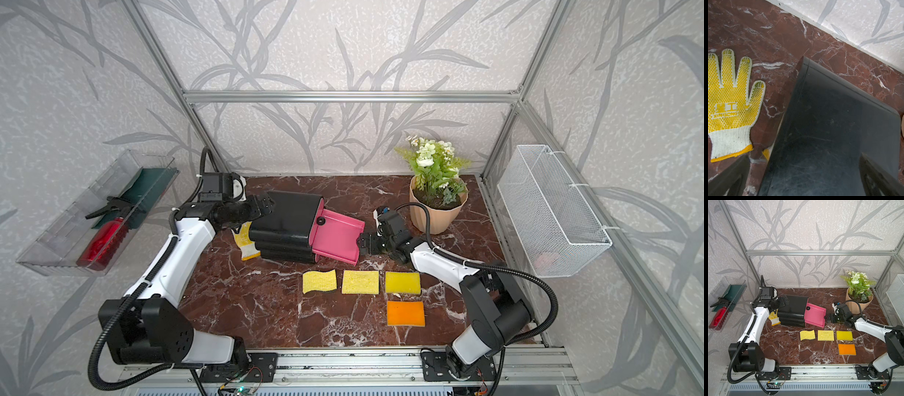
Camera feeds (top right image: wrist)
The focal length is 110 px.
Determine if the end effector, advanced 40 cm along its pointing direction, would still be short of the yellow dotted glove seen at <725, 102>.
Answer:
no
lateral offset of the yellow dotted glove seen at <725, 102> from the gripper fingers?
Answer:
17.7 cm to the left
